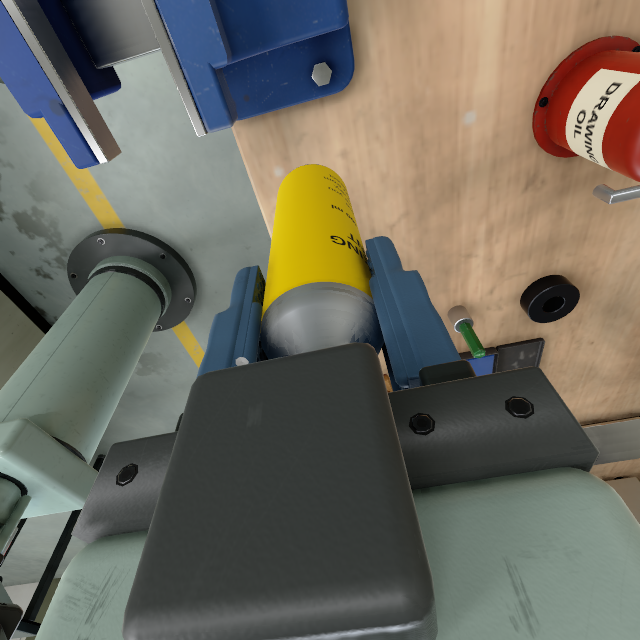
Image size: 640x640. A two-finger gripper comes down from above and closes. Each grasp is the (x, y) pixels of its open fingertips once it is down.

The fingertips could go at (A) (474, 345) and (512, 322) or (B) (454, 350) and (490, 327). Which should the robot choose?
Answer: B

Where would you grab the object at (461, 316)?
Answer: [[456, 343], [483, 330]]

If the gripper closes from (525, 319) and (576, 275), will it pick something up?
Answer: Yes

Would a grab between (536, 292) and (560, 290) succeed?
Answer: No

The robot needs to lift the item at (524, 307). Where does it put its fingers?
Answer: [[517, 315], [577, 275]]

